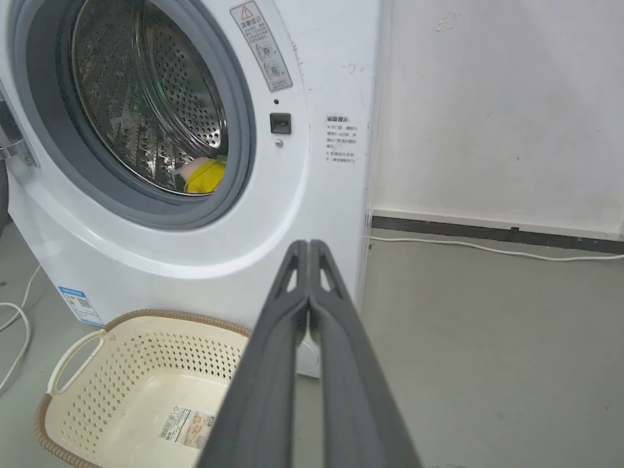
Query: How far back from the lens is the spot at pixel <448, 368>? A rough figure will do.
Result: Close to 63 centimeters.
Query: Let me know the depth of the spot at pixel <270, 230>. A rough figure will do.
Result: The depth is 43 centimeters.
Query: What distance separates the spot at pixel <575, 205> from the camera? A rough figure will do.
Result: It's 83 centimeters away.
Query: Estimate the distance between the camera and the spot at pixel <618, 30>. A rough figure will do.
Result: The camera is 61 centimeters from the spot at pixel <618, 30>.
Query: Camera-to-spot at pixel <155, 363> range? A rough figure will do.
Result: About 61 centimeters from the camera.
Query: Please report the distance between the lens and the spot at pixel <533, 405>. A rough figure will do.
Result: 57 centimeters or so.
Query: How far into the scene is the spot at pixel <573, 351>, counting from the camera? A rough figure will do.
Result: Approximately 65 centimeters.
